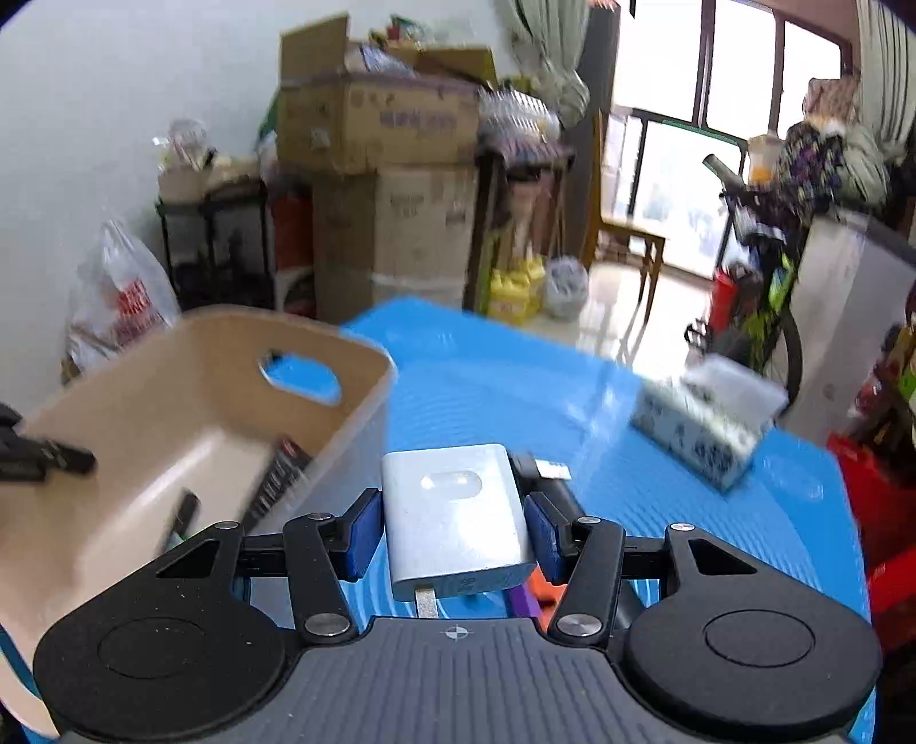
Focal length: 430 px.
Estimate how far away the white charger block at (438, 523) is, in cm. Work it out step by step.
Real size ≈ 4.0 cm
Endpoints: (385, 529), (524, 514)
Size in pixels = √((524 - 385)² + (529 - 514)²) = 140 px
Distance from the camera = focal length · real size / size in pixels = 430 · 4.0 / 140 = 12.3 cm
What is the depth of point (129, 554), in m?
0.240
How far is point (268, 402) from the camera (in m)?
0.343
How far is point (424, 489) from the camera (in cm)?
12.7
